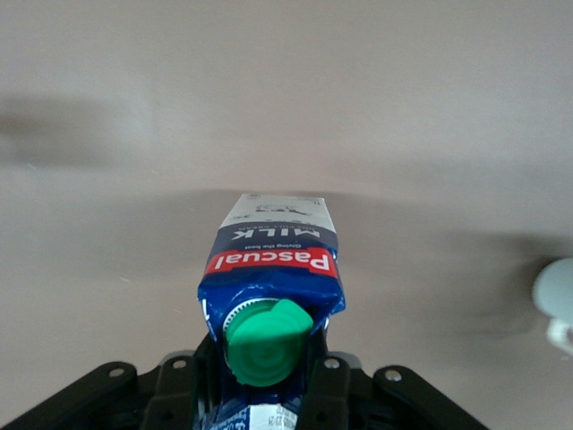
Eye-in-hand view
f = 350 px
The milk at (274,269) is how far from the camera, in cm? Reply in plain English.
Answer:
Seen from the camera, the milk at (274,269) lies at a depth of 13.2 cm.
The spot at (483,38) is how far from the camera, in cm? Reply in plain English.
Answer:
Seen from the camera, the spot at (483,38) lies at a depth of 36.7 cm.
The spot at (277,45) is how far from the camera, in cm? Reply in plain English.
Answer:
Seen from the camera, the spot at (277,45) lies at a depth of 36.2 cm.
The spot at (300,15) is how far from the camera, in cm? Reply in plain English.
Answer:
Seen from the camera, the spot at (300,15) lies at a depth of 35.7 cm.
The spot at (300,168) is how far from the camera, in cm? Reply in plain English.
Answer:
Seen from the camera, the spot at (300,168) lies at a depth of 38.9 cm.
